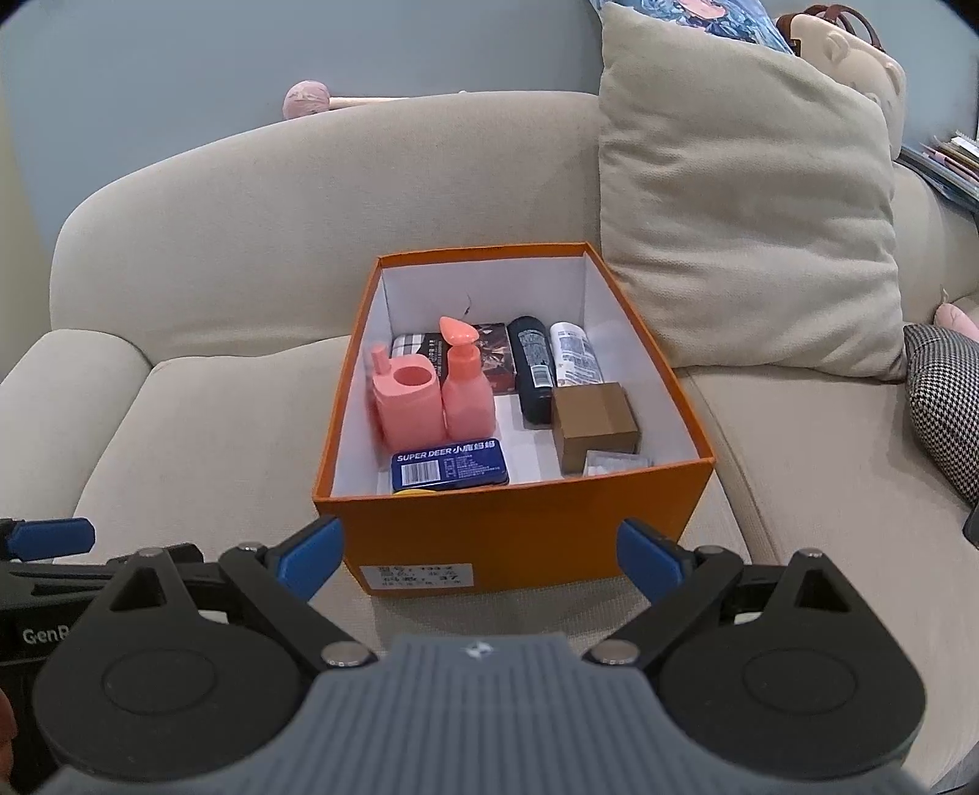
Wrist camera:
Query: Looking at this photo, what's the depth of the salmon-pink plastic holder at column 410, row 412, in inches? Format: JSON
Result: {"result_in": 12.9}
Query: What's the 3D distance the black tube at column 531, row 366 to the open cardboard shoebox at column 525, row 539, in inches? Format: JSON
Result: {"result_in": 7.6}
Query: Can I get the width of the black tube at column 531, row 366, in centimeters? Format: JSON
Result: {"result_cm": 3.2}
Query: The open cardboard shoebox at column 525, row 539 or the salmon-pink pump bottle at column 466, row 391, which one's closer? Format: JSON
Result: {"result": "open cardboard shoebox"}
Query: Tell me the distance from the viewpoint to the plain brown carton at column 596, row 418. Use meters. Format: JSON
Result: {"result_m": 0.323}
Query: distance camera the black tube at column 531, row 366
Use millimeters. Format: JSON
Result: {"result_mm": 392}
